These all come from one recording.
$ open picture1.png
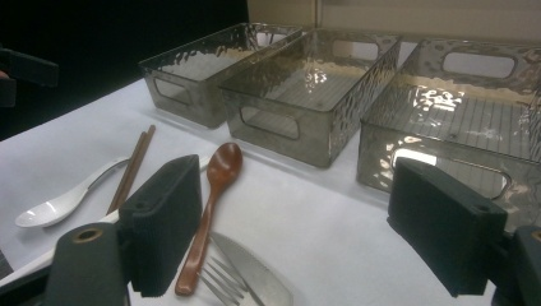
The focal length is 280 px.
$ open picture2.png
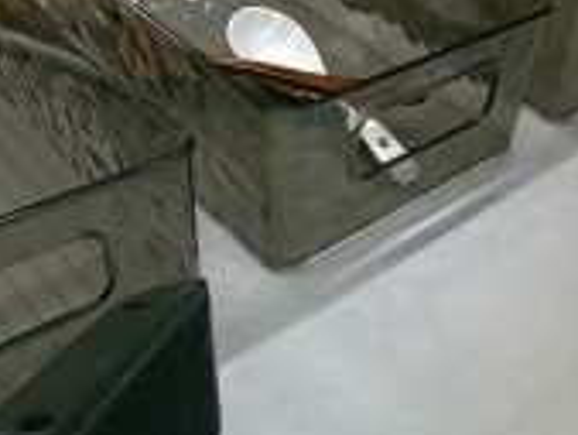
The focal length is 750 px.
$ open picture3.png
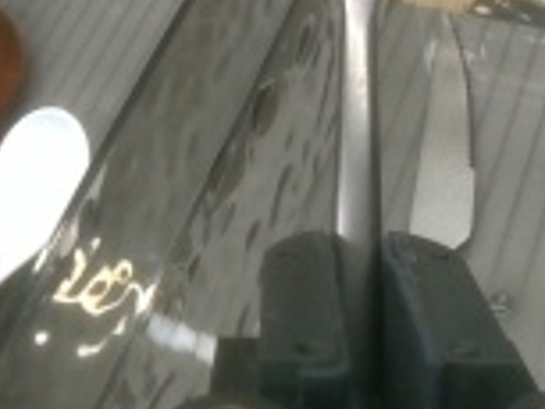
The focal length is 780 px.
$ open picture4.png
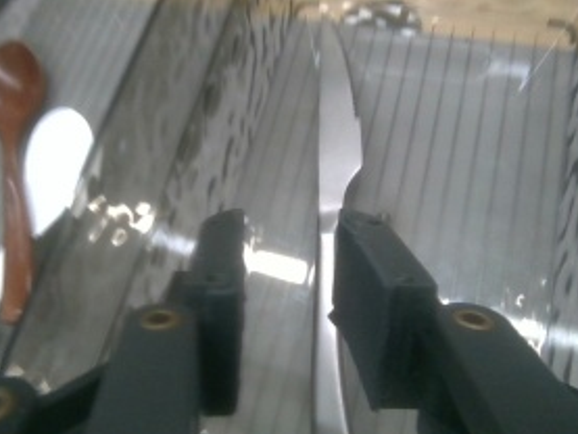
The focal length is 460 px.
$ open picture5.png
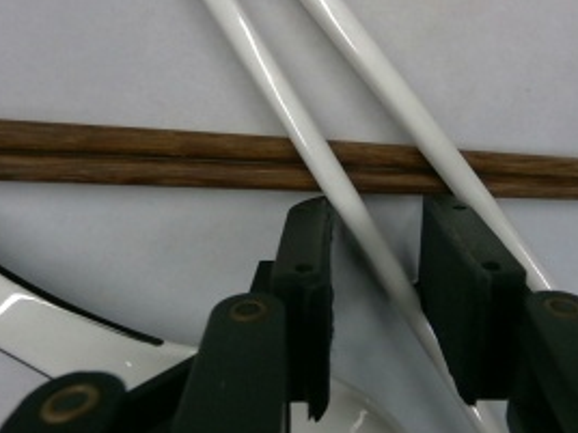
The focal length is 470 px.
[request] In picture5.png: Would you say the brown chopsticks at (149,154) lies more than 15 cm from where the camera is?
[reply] No.
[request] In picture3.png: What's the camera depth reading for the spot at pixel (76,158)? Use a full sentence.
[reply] Measured from the camera, the spot at pixel (76,158) is 28.4 cm away.
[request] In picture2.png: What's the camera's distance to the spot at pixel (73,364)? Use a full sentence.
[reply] The spot at pixel (73,364) has a depth from the camera of 8.2 cm.
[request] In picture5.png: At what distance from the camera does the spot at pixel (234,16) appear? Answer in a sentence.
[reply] The distance between the camera and the spot at pixel (234,16) comes out to 10.6 cm.
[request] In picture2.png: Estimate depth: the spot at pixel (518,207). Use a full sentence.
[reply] The scene depth at the spot at pixel (518,207) is 33.5 cm.
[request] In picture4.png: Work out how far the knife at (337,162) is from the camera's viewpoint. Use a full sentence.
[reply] Seen from the camera, the knife at (337,162) lies at a depth of 23.5 cm.
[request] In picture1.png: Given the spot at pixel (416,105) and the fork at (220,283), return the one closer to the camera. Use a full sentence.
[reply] Of the fork at (220,283) and the spot at pixel (416,105), the one nearer the lens is the fork at (220,283).
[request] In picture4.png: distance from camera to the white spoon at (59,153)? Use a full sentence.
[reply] The distance from the camera to the white spoon at (59,153) is 23.3 cm.
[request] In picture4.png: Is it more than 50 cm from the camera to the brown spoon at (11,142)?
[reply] No.
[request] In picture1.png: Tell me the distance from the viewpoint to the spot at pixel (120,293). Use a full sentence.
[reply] Along the camera's viewing axis, the spot at pixel (120,293) is 4.7 cm out.
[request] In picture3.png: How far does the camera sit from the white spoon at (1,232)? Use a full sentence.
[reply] The white spoon at (1,232) lies at roughly 28.3 cm from the camera.
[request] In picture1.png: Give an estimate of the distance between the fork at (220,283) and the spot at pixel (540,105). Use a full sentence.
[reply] The estimated distance from the spot at pixel (540,105) to the fork at (220,283) is 45.5 cm.
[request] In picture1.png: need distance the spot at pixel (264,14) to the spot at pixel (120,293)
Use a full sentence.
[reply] The Euclidean distance from the spot at pixel (264,14) to the spot at pixel (120,293) measures 101.0 cm.
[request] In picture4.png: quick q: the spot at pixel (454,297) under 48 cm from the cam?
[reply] Yes.
